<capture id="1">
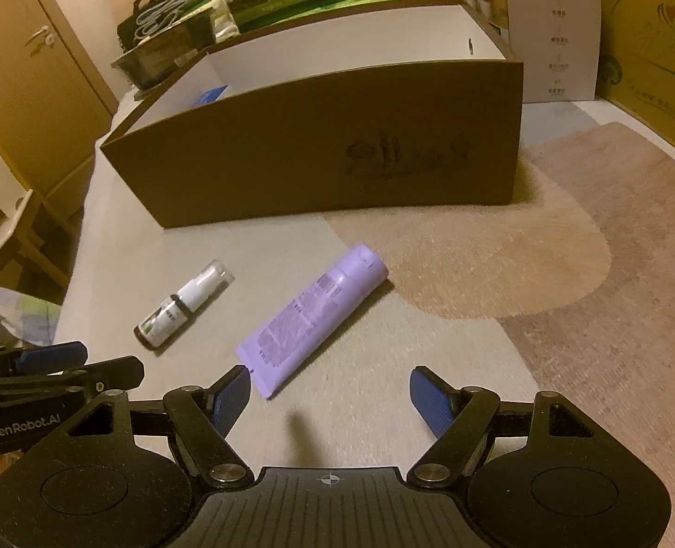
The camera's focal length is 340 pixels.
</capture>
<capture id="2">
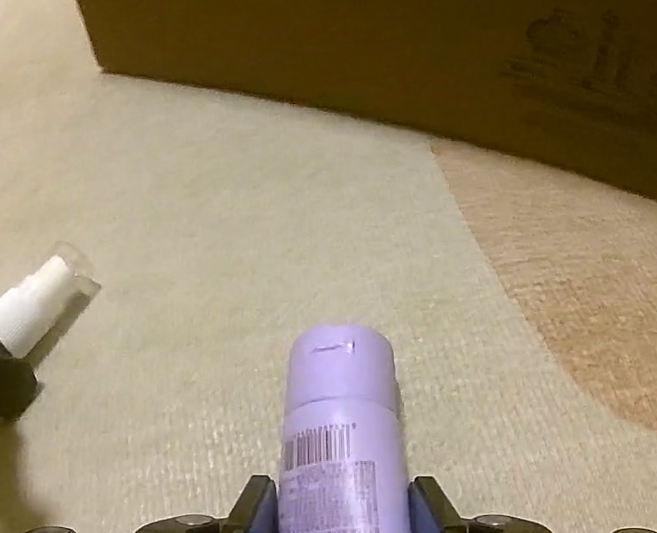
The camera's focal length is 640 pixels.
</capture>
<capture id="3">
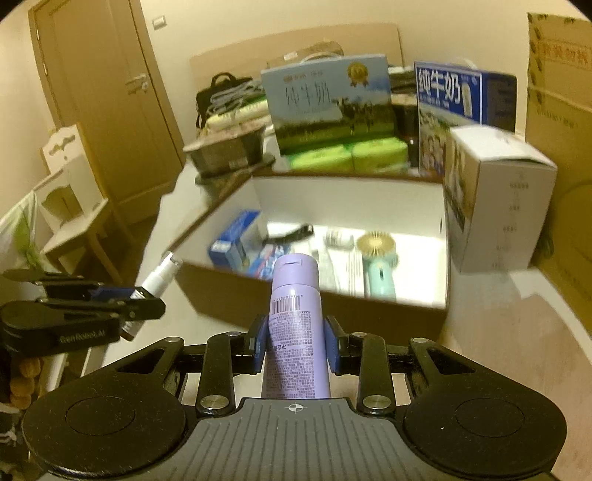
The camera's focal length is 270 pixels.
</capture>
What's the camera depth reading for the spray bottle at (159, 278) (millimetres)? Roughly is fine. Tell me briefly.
Around 219 millimeters.
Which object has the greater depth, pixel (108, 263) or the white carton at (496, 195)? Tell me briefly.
Probably pixel (108, 263).
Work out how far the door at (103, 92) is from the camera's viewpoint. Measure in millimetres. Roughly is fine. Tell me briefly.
It's about 1265 millimeters away.
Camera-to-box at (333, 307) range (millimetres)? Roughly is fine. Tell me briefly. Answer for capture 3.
Its depth is about 250 millimeters.
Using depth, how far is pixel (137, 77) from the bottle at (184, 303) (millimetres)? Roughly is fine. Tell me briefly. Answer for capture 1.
Around 505 millimeters, point to point.
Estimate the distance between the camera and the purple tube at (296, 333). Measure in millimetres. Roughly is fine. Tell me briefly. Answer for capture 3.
I'd estimate 123 millimeters.
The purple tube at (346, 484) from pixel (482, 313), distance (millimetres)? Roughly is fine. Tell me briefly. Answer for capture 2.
Just about 93 millimeters.
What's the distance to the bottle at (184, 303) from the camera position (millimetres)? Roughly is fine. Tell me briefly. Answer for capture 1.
Close to 247 millimeters.
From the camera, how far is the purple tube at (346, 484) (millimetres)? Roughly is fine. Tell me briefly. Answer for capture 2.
About 123 millimeters from the camera.
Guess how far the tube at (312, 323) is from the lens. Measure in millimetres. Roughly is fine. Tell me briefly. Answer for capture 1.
I'd estimate 207 millimeters.
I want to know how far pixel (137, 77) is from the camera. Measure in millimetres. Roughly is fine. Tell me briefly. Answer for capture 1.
Around 478 millimeters.
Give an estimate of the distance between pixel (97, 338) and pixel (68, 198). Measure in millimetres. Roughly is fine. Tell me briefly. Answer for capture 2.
About 80 millimeters apart.
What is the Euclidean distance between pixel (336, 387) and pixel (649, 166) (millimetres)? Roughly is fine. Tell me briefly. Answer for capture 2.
The distance is about 154 millimeters.
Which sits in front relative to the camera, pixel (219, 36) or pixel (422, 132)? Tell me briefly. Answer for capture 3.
Pixel (422, 132) is closest.
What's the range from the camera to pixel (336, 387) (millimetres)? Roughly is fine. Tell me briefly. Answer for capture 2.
The depth is 138 millimeters.
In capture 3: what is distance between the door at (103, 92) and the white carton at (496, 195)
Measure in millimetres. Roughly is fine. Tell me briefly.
It's about 2076 millimeters.
